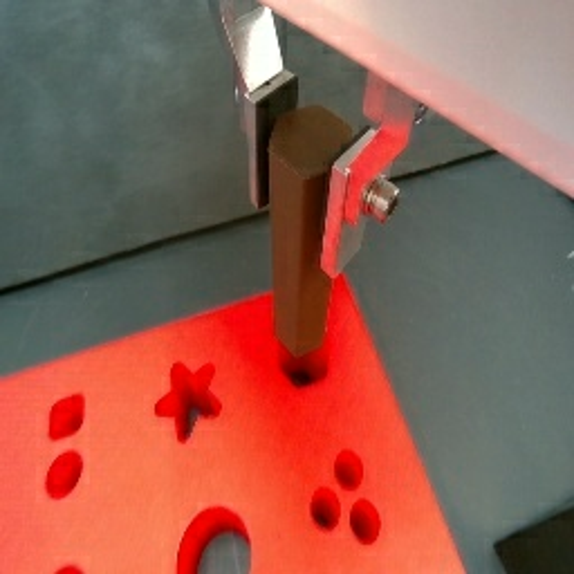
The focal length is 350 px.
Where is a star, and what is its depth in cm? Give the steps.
Position in the image: (189, 397)
Edge pixels: (158, 402), (218, 402)
Size in the image = 218 − 158 = 60 px
True size ≈ 3.5 cm
Depth = focal length × true size / size in the image = 350 × 3.5 / 60 = 20.4 cm
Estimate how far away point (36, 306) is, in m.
0.292
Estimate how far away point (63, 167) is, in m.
0.291
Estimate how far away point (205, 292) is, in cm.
29.9
